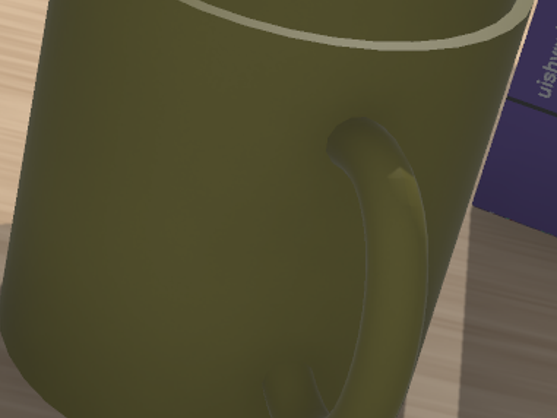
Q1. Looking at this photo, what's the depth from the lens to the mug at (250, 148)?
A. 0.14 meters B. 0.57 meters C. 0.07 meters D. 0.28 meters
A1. D. 0.28 meters

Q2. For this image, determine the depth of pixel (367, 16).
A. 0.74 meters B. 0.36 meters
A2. B. 0.36 meters

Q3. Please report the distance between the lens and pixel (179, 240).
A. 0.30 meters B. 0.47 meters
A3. A. 0.30 meters

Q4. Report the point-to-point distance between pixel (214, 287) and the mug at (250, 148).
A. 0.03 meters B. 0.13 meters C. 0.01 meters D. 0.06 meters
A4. A. 0.03 meters

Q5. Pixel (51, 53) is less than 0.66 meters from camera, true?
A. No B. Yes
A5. B. Yes

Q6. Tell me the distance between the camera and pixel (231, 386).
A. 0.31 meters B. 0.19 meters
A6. A. 0.31 meters

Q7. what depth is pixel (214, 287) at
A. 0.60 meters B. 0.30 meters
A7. B. 0.30 meters

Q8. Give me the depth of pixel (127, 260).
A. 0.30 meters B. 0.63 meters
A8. A. 0.30 meters

